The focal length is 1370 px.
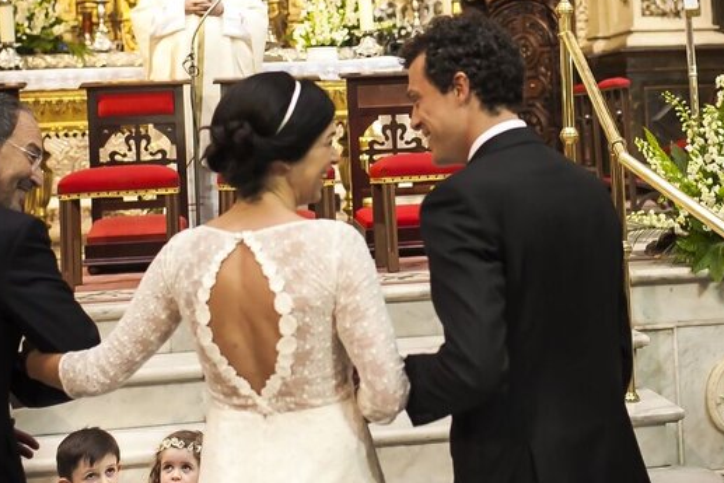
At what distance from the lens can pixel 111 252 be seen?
7.22 m

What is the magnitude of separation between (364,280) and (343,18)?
790 centimetres

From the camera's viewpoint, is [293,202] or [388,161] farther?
[388,161]

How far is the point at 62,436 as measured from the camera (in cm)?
500

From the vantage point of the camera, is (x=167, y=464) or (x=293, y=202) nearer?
(x=293, y=202)

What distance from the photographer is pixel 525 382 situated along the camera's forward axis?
2.78 meters

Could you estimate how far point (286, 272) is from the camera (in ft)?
8.81

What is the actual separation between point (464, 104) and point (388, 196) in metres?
3.68

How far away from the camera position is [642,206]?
31.2 ft

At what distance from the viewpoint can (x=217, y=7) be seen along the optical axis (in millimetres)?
7929

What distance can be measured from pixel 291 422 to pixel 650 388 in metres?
3.19

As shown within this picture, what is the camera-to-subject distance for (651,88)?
35.0 feet

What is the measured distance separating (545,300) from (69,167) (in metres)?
7.44

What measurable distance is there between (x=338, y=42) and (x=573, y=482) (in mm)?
7688

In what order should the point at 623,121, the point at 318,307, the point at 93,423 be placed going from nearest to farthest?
1. the point at 318,307
2. the point at 93,423
3. the point at 623,121

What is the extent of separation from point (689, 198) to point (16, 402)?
264cm

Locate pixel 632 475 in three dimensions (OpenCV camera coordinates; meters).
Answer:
(0.58, 0.50, 2.92)

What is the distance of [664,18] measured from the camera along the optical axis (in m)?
10.8

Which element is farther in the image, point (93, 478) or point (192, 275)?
point (93, 478)

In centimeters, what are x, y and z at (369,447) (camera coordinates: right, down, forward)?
(1, 43, 285)

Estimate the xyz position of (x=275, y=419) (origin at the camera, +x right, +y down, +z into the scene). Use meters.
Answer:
(-0.17, 0.36, 2.75)

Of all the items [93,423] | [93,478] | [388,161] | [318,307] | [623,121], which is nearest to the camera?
[318,307]

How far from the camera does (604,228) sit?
285 centimetres
